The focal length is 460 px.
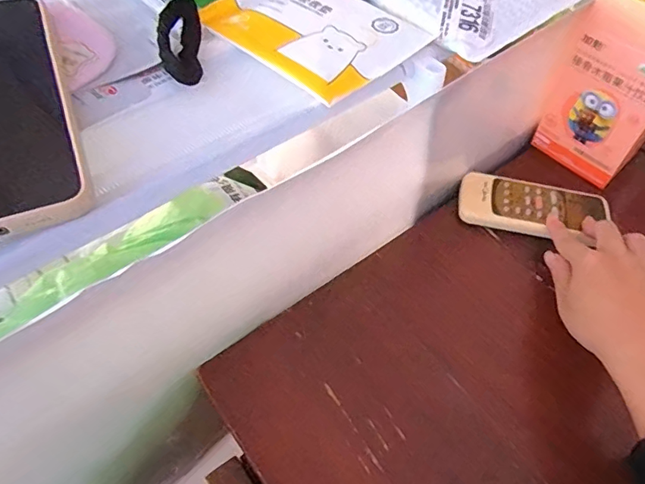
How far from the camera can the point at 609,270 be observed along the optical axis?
283mm

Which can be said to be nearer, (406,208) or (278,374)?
(278,374)

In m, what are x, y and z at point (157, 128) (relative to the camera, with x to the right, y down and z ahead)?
(-0.087, -0.063, 0.264)

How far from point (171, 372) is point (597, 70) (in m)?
0.398

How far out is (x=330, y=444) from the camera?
303 mm

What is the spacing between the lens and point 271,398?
0.318 m

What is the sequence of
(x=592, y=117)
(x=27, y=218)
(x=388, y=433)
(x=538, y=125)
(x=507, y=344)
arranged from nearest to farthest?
(x=27, y=218) → (x=388, y=433) → (x=507, y=344) → (x=592, y=117) → (x=538, y=125)

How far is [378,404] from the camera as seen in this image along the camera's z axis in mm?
313

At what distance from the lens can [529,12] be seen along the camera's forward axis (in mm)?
308

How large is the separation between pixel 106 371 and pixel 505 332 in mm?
269

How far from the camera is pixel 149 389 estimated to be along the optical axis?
0.311m

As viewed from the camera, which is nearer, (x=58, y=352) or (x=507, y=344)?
(x=58, y=352)

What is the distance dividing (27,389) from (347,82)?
223mm

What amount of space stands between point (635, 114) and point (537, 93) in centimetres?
8.5

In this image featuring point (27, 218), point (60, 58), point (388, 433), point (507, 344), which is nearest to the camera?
point (27, 218)

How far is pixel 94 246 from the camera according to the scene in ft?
0.761

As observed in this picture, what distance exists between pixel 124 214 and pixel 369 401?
0.191m

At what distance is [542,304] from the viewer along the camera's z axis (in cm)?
35.7

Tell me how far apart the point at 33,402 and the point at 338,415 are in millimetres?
165

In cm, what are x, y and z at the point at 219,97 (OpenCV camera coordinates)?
(-5.7, -8.3, 27.2)

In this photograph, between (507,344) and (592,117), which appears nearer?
(507,344)

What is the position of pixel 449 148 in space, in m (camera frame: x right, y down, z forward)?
(0.109, -0.079, 0.376)

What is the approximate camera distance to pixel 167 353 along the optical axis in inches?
11.77
